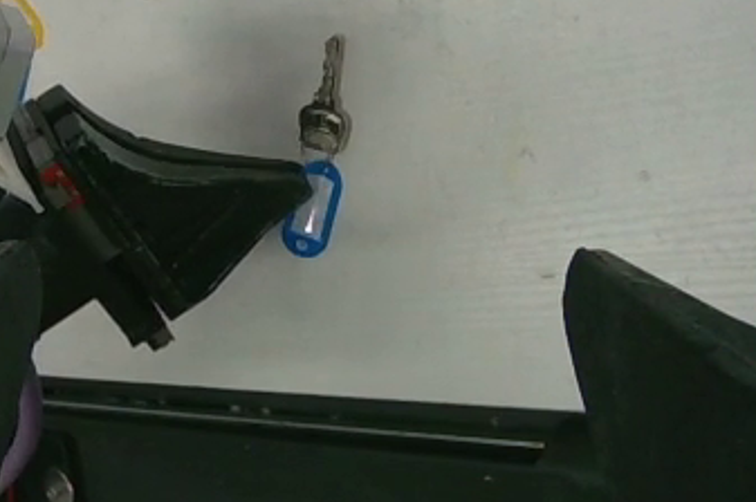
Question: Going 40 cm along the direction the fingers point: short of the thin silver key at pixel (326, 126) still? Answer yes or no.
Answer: No

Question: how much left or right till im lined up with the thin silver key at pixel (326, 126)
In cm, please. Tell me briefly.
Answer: It comes to 0.6 cm to the right.

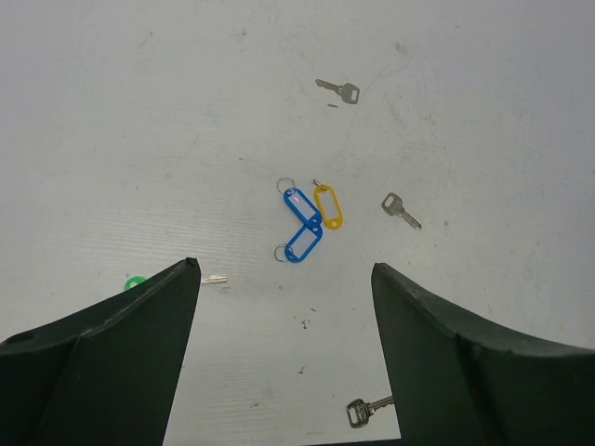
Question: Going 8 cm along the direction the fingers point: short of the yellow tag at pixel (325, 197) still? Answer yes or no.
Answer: Yes

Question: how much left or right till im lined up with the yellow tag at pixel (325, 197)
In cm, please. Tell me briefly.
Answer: It comes to 3.4 cm to the right.

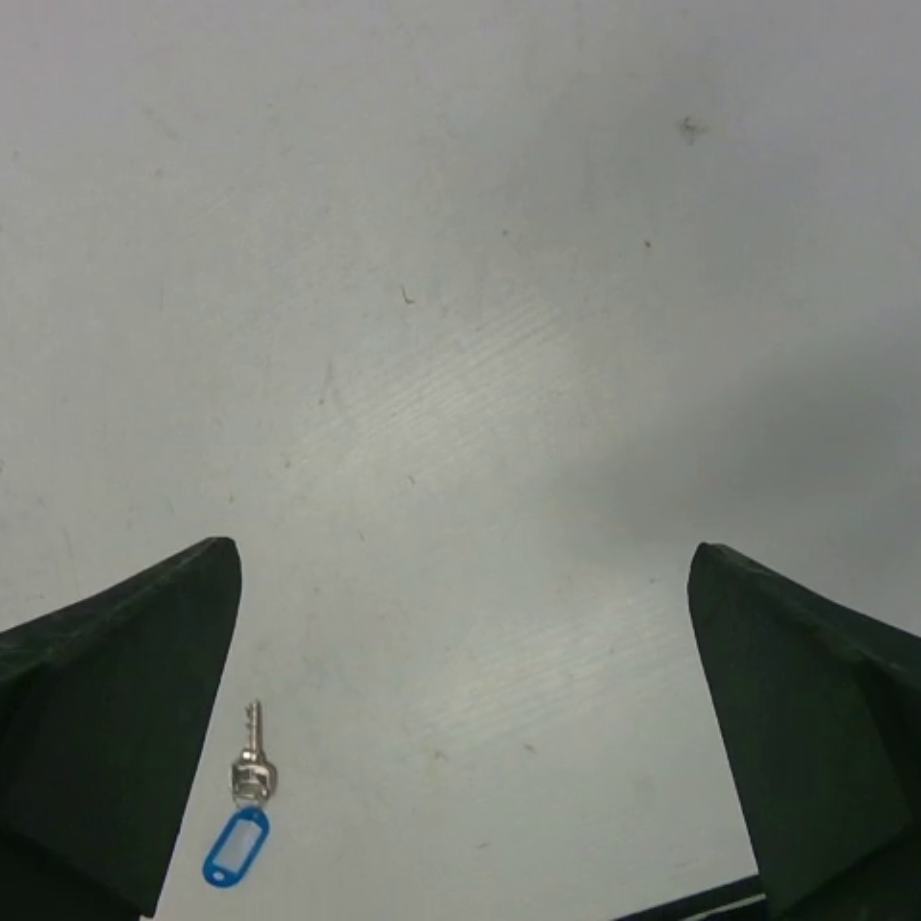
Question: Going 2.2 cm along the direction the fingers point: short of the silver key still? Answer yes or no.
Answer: Yes

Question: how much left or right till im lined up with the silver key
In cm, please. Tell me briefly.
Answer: It comes to 11.5 cm to the left.

